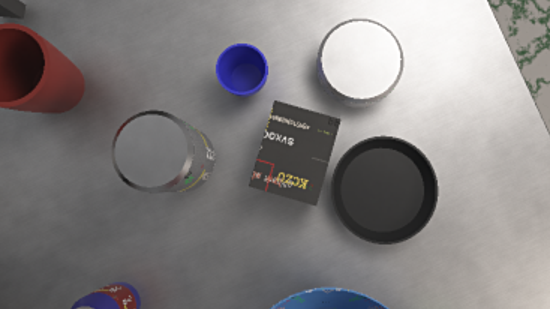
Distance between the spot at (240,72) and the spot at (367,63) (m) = 0.131
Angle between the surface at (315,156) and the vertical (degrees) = 90
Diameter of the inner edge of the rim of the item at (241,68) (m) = 0.045
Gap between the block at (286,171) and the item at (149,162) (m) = 0.043
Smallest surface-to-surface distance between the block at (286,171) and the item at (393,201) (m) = 0.008
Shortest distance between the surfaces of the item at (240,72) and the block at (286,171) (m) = 0.019
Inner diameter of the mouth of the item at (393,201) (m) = 0.100
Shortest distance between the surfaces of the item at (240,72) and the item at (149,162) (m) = 0.046
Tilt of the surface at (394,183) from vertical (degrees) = 90
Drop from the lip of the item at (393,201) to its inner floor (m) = 0.015
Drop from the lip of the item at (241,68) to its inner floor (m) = 0.046
